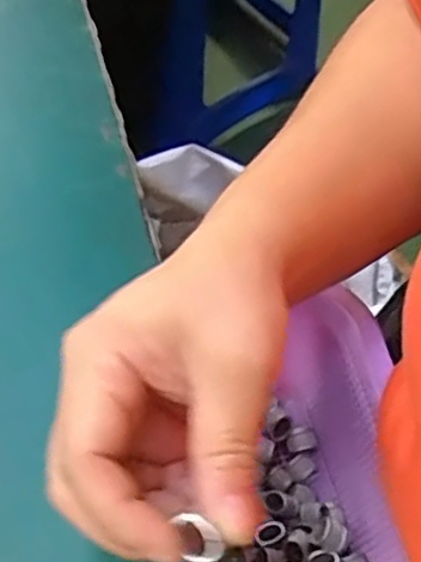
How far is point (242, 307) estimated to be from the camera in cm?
24.3

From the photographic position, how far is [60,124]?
41.1 centimetres

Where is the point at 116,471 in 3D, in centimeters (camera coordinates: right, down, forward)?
(-2.8, 5.7, 21.3)

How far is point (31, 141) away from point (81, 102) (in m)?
0.035

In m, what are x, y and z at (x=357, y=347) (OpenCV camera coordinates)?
(0.074, 0.036, 0.388)

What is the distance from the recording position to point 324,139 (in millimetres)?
303

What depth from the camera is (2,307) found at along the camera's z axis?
34.7cm

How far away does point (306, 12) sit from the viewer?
1.285 m

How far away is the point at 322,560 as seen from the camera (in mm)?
364

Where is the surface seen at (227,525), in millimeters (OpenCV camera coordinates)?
(6, 75, 219)

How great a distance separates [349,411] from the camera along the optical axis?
39.7cm

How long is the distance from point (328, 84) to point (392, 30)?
1.21 inches

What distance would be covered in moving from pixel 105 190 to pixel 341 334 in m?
0.140

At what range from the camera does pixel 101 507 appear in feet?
0.690

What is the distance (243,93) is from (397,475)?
1081 millimetres

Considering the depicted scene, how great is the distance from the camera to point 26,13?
17.90 inches
